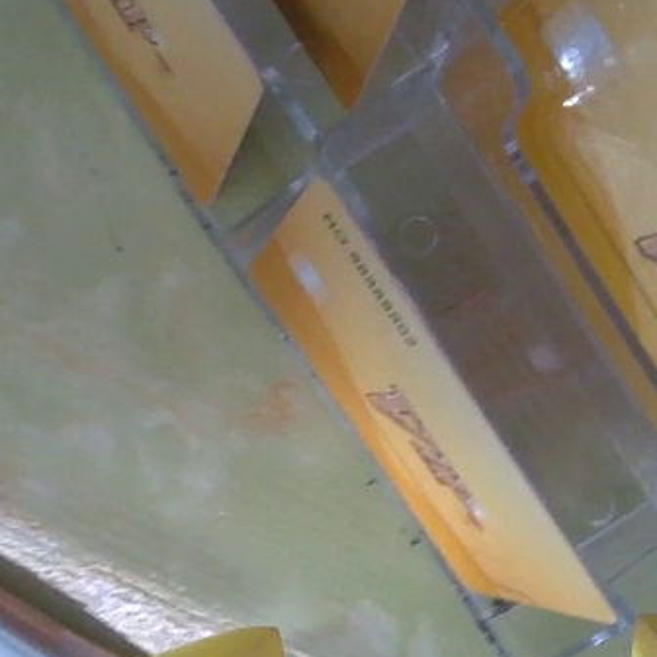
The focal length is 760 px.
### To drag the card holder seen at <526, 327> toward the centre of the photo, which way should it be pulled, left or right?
left

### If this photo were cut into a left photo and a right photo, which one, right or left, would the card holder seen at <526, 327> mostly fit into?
right

